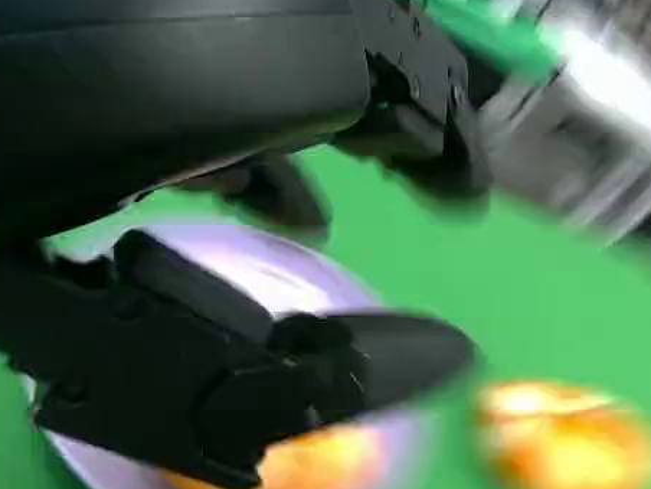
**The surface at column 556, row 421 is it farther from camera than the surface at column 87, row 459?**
yes

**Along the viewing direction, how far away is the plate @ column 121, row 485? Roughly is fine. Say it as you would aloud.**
two hundred twenty-six millimetres

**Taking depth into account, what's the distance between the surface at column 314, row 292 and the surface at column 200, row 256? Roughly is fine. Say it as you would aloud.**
seventy-five millimetres

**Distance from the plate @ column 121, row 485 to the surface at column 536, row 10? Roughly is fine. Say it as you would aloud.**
nine hundred ninety-one millimetres

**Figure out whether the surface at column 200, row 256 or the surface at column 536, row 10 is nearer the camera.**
the surface at column 200, row 256

